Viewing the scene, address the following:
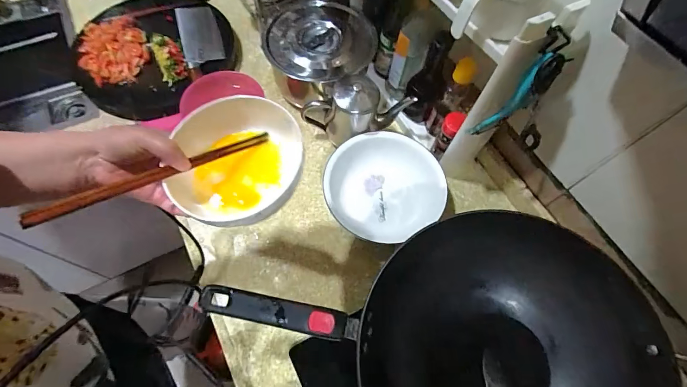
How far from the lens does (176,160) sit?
36.5 centimetres

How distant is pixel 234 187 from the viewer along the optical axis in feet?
1.386

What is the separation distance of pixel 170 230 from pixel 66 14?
603 mm

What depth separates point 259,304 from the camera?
43.0cm

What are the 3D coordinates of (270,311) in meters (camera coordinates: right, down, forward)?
(-0.088, 0.139, 0.431)

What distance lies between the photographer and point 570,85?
50.7cm

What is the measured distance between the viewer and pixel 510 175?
2.272 feet

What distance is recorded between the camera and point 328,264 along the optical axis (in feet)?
2.102

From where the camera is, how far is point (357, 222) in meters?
0.666

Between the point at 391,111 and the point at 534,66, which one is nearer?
the point at 534,66

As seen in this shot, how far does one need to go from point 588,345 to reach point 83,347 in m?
0.604

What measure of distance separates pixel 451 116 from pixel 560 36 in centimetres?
23.0

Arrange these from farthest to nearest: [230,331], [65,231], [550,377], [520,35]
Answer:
[65,231] > [230,331] > [550,377] > [520,35]

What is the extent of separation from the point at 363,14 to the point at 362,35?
1.65 inches

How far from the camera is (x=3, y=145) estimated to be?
0.338m

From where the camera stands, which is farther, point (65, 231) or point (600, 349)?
point (65, 231)

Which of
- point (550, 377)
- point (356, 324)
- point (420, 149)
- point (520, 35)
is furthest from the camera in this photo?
point (420, 149)

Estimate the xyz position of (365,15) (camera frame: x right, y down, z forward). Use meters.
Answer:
(0.043, -0.364, 0.717)

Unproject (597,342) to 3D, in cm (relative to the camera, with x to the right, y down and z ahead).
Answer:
(33.5, 19.6, 49.3)

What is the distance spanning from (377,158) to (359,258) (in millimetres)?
194

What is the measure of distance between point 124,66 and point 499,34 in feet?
2.288

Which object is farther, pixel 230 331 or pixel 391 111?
pixel 391 111

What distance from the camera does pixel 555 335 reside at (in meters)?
0.522
